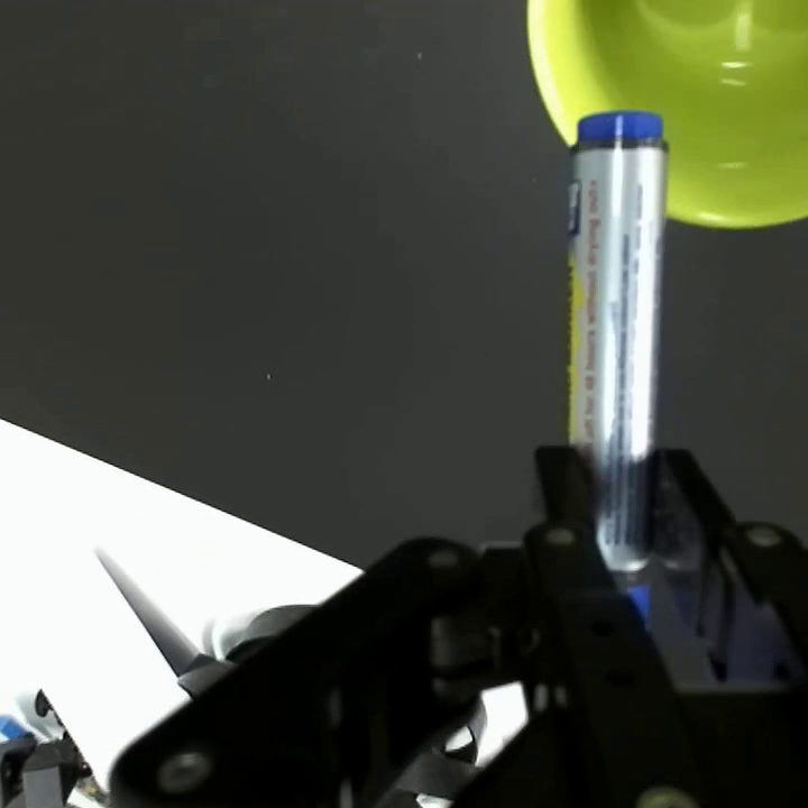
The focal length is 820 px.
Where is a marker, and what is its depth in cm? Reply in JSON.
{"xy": [618, 153], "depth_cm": 14.2}
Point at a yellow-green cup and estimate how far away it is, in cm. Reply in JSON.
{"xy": [804, 88], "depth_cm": 22.4}
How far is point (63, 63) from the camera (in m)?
0.324
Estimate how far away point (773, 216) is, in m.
0.182
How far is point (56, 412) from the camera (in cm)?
48.2
